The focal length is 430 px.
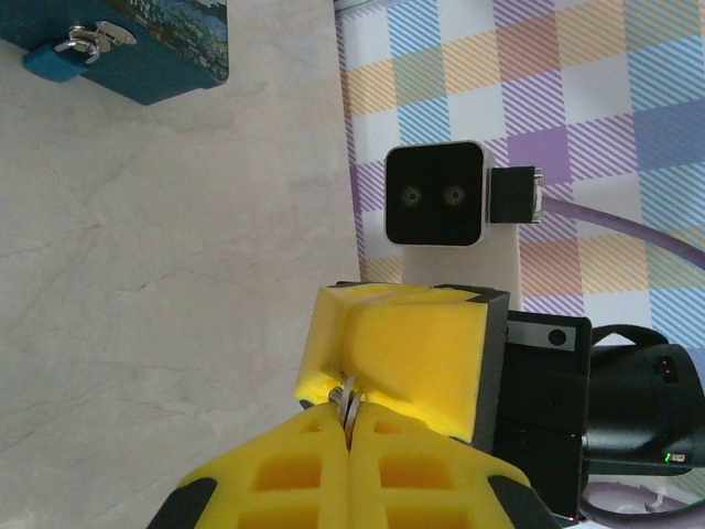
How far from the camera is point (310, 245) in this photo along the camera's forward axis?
22.77 inches

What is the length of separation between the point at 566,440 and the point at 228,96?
42.2 cm

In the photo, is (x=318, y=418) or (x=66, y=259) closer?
(x=318, y=418)

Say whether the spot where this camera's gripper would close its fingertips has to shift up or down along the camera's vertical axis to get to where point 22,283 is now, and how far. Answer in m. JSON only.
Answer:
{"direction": "up", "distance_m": 0.025}

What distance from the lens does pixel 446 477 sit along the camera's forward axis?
2.65 inches

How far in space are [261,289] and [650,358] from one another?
35.2cm

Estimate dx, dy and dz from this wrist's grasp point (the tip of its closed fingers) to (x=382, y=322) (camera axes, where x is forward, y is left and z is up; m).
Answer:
(0.005, -0.007, 0.023)

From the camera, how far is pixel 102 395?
0.932 ft

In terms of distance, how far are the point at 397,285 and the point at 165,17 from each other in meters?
0.233

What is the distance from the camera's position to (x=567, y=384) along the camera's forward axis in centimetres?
14.5

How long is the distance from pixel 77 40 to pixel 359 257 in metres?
0.590

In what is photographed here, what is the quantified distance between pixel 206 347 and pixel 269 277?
0.123 meters

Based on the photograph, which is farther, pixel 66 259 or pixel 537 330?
pixel 66 259

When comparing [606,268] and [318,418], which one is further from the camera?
[606,268]

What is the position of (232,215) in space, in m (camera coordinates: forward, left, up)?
(0.429, 0.112, 0.050)

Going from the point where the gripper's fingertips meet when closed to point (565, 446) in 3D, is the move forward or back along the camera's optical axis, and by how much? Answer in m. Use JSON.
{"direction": "forward", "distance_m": 0.043}

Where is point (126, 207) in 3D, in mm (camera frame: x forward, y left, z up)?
(313, 160, 42)

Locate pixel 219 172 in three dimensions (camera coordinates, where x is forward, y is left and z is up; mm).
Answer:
(416, 122, 90)

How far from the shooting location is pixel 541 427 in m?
0.143

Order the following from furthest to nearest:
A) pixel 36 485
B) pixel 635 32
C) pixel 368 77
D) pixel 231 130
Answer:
pixel 368 77 → pixel 635 32 → pixel 231 130 → pixel 36 485

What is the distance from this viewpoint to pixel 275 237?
1.636ft

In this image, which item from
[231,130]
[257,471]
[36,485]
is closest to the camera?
[257,471]

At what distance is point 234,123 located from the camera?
0.444m

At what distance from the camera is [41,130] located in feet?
0.855

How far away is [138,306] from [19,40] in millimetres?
178

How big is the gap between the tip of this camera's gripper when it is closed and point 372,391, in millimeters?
9

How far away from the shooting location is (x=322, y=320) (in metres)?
0.111
